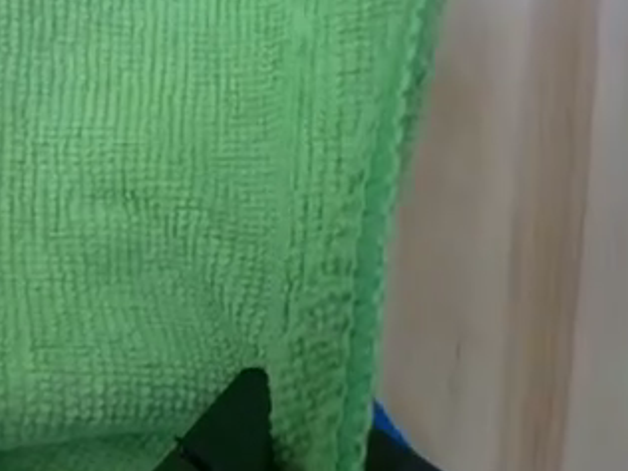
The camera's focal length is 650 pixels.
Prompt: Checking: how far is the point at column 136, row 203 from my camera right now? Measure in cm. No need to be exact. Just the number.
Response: 12

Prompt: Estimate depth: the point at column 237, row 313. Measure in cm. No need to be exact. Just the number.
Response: 12

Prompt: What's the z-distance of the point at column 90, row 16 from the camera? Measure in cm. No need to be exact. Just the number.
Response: 12

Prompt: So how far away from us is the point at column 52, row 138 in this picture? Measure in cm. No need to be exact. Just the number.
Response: 11

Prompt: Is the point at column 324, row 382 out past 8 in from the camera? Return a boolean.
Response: false

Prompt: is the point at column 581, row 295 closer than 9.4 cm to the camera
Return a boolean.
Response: false

